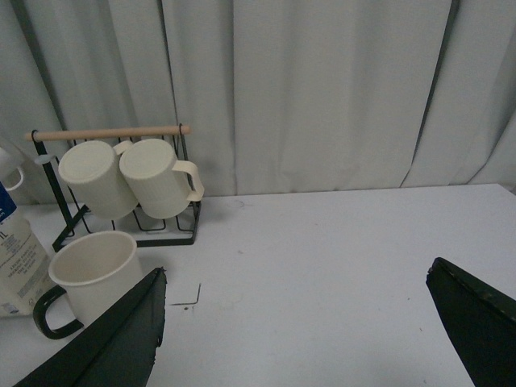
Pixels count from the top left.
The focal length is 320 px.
Operator: Quick one: depth of the cup near column 95, row 269?
Robot: about 0.416 m
Operator: Work out how far left or right the cup near column 95, row 269 is from the claw.
Robot: 0.221 m to the left
Operator: Is the gripper going to be short of the small white mug near column 89, row 167 even after moving 0.66 m in the direction it points?
Robot: no
Operator: How much do I need to move up or down, in my own frame, to center the gripper on the cup near column 95, row 269?
Robot: 0.221 m down
Operator: Work out how far left or right the small white mug near column 89, row 167 is from the claw.
Robot: 0.235 m to the left
